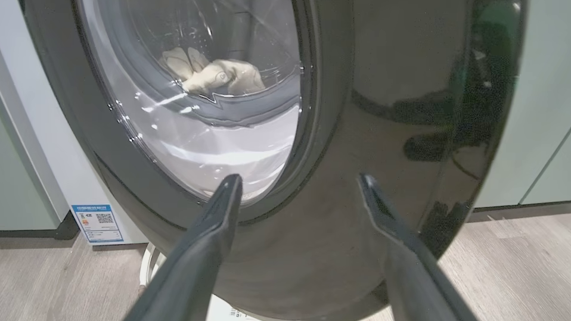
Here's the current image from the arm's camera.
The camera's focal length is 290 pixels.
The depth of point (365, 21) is 99 millimetres.
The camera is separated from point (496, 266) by 665 millimetres.
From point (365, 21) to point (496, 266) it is 791 millimetres.
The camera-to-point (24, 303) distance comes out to 547 millimetres.
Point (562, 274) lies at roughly 649 millimetres from the camera.
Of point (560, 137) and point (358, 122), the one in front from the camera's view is point (358, 122).
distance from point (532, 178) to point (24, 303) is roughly 1095 millimetres
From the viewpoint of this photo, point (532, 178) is 659 millimetres away.
